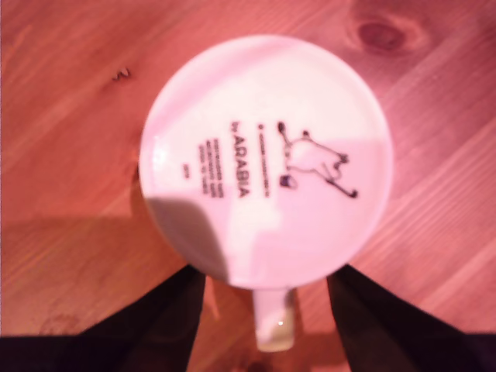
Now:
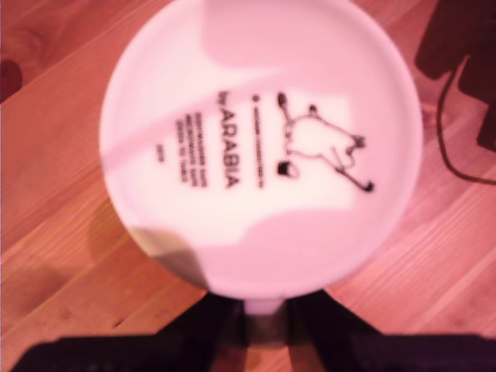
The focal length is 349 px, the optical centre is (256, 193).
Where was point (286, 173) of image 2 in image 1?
moved
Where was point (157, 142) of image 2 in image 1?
moved
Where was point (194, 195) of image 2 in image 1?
moved
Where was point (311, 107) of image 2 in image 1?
moved
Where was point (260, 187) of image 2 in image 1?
moved
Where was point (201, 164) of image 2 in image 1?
moved
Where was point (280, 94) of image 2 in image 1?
moved
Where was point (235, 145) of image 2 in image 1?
moved
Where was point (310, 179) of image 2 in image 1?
moved
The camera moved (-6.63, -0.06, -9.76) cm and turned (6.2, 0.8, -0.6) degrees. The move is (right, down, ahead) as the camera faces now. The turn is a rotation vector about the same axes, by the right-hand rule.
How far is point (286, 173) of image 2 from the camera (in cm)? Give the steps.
In image 1: it moved, so can't triangulate
Estimated depth ≈ 8.2 cm
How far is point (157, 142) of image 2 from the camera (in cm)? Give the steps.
In image 1: it moved, so can't triangulate
Estimated depth ≈ 8.2 cm
